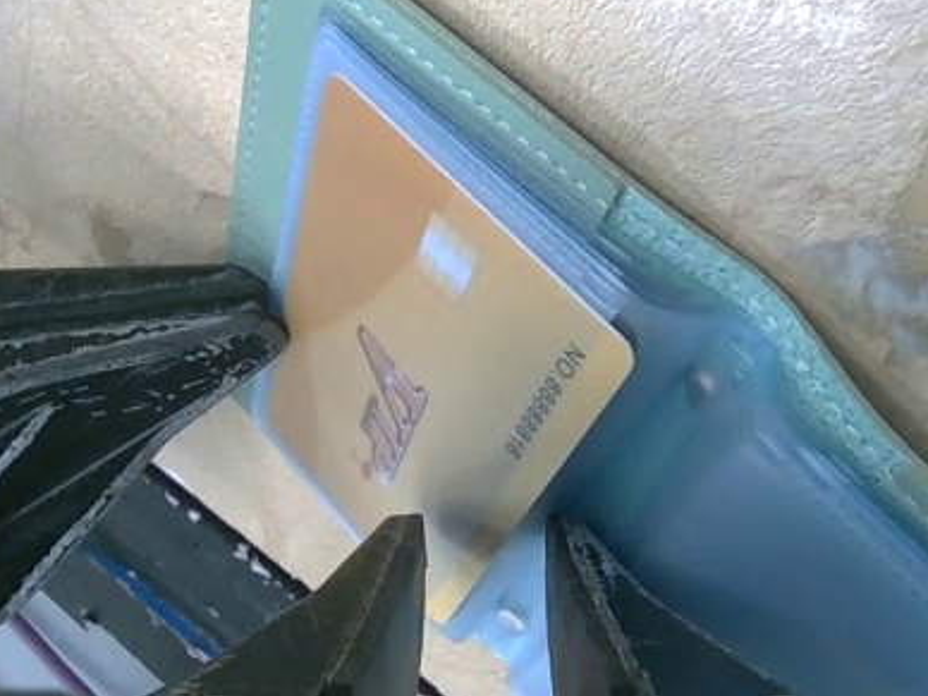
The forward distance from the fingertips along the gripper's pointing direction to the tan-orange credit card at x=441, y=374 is 1.2 centimeters.
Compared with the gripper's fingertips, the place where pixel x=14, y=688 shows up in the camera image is lower.
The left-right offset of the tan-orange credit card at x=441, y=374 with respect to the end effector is 0.6 centimeters to the left.
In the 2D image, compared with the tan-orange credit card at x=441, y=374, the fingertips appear lower.
